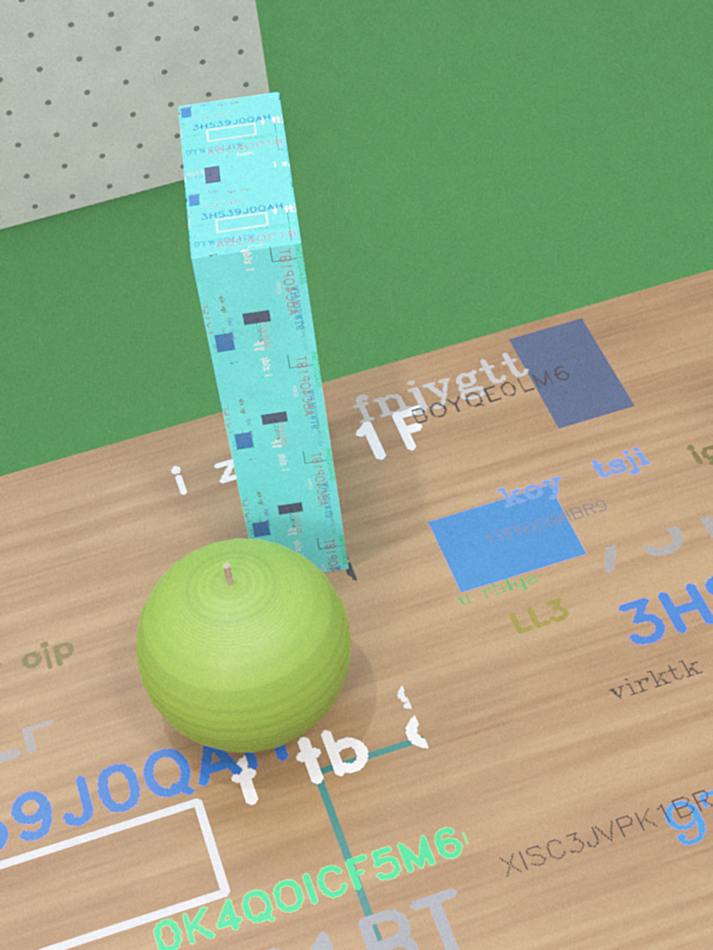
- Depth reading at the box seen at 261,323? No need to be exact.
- Approx. 68 cm
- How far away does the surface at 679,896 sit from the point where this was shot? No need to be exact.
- Approx. 68 cm
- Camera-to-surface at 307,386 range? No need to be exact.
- Approx. 71 cm
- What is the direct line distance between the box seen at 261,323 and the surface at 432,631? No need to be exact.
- Approx. 16 cm
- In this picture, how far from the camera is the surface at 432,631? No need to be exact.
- Approx. 77 cm
